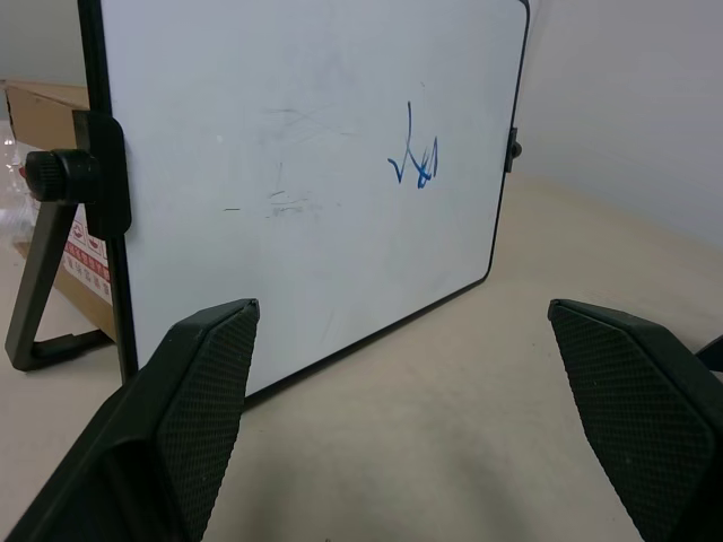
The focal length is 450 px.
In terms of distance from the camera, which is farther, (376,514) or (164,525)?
(376,514)

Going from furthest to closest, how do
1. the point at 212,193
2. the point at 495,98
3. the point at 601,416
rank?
1. the point at 495,98
2. the point at 212,193
3. the point at 601,416

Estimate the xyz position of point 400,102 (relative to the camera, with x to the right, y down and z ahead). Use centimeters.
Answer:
(1.8, -7.9, 20.6)

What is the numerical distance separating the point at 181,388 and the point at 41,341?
177 millimetres

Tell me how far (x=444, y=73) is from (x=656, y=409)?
19.9 centimetres

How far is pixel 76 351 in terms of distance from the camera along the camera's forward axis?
202 mm

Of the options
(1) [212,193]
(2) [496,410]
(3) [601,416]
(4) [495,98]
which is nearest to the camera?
(3) [601,416]

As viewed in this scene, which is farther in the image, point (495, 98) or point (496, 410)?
point (495, 98)

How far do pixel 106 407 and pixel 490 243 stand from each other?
29.7cm

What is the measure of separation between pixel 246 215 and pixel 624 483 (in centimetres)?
13.2

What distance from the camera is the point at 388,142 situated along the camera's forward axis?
20.8 centimetres

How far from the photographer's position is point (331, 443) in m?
0.180

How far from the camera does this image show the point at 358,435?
0.187m

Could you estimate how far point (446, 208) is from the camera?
26.5cm

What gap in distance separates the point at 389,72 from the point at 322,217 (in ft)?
0.234

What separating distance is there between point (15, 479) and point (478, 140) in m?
0.269

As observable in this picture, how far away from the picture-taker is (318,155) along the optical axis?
177mm

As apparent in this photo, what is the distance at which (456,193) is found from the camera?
10.55 inches

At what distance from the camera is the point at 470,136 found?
261 mm

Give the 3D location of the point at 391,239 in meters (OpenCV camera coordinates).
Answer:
(0.015, -0.017, 0.230)

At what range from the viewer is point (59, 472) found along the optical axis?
55 millimetres

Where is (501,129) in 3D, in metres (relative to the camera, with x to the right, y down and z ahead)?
(0.090, -0.093, 0.286)

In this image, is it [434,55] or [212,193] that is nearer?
[212,193]
